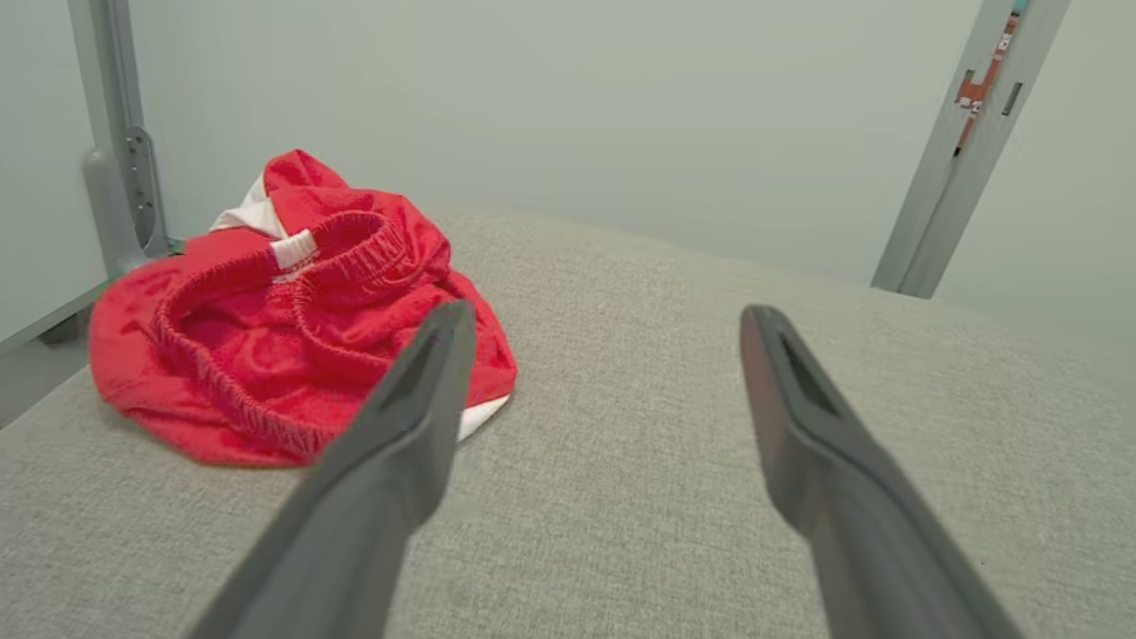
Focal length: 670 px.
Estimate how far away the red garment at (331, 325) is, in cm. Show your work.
True span ≈ 14.9 cm
Endpoints: (176, 446), (444, 237)
Apparent span = sqrt((444 - 176)^2 + (446 - 237)^2) = 340 px
Distance from the camera = focal length * true span / apparent span = 670 * 14.9 / 340 = 29.4 cm
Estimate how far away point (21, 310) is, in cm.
72.0
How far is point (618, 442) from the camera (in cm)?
29.7
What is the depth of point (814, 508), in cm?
7.7
